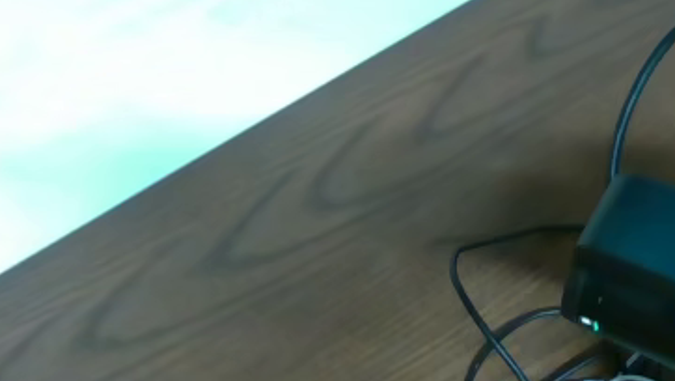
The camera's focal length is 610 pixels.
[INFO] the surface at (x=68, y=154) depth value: 49.8 cm
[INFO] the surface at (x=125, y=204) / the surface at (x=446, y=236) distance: 27.7 cm
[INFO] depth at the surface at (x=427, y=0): 57.1 cm
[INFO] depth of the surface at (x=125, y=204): 55.2 cm
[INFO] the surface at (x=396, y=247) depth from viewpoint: 47.0 cm
